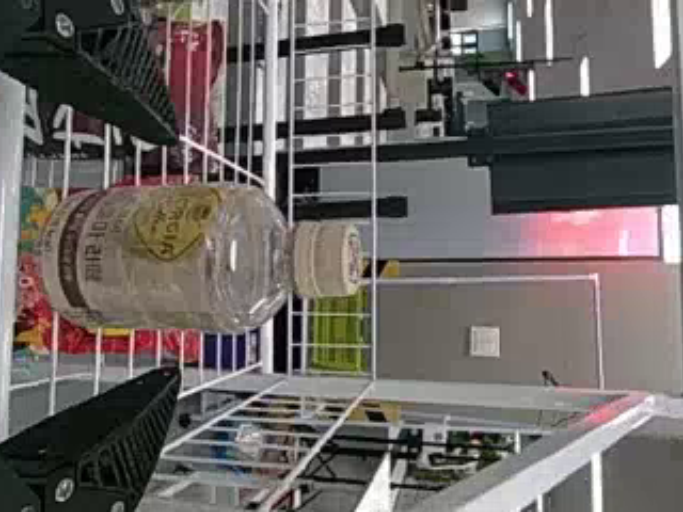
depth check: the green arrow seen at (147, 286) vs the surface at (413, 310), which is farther I don't see a green arrow.
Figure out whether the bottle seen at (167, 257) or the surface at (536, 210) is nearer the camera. Of the surface at (536, 210) and the bottle seen at (167, 257), nearest the camera position is the bottle seen at (167, 257).
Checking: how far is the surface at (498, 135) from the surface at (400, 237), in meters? As the crow flies, the surface at (498, 135) to the surface at (400, 237) is 0.84 meters.
